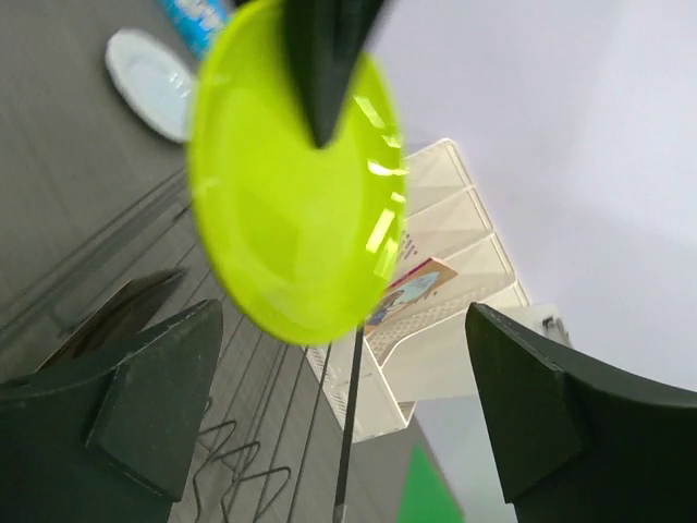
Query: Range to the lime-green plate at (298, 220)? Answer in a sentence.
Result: It's roughly 19.6 cm from the lens.
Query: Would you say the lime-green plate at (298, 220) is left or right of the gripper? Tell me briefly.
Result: Left.
